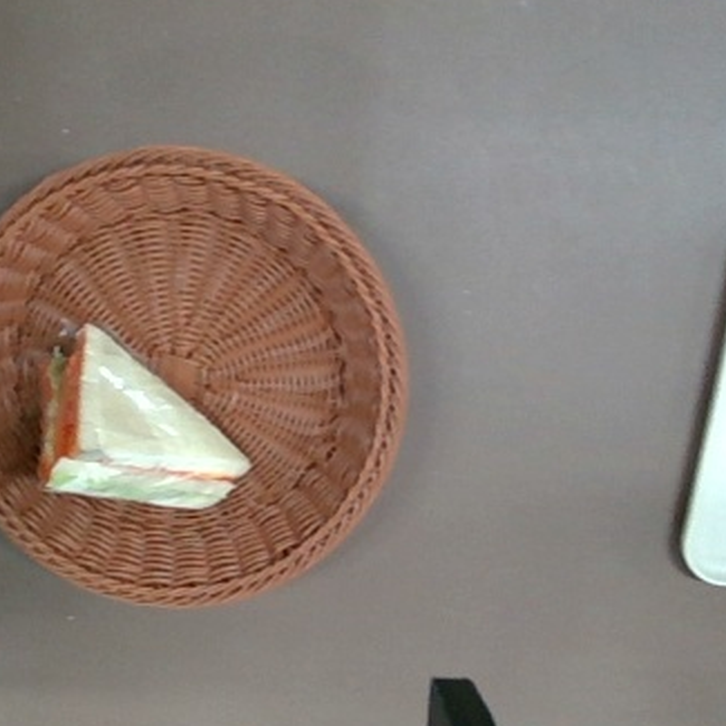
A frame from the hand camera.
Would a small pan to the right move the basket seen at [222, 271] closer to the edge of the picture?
yes
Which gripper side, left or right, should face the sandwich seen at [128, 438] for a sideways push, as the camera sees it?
left
